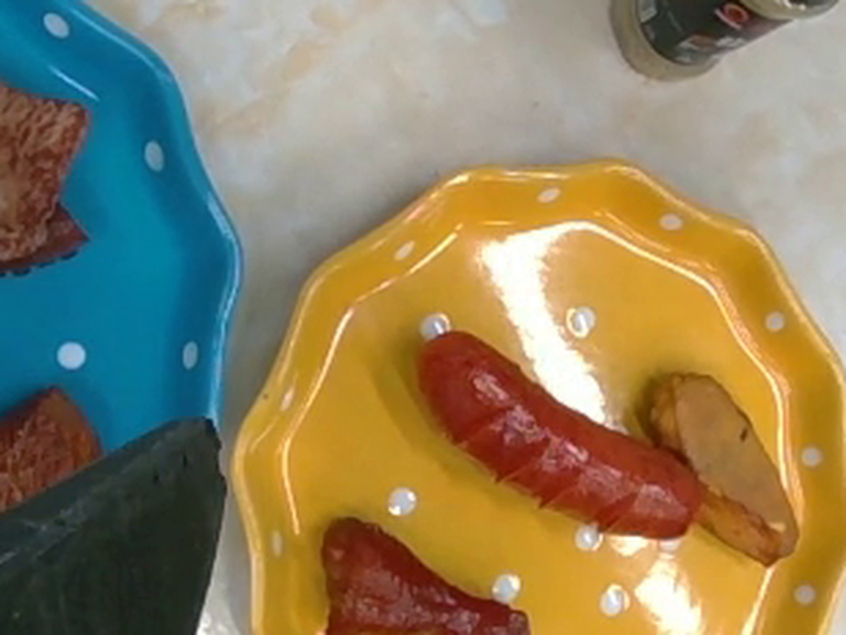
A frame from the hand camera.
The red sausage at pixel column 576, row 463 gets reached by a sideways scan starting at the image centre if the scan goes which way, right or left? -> right
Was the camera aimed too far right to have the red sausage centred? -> no
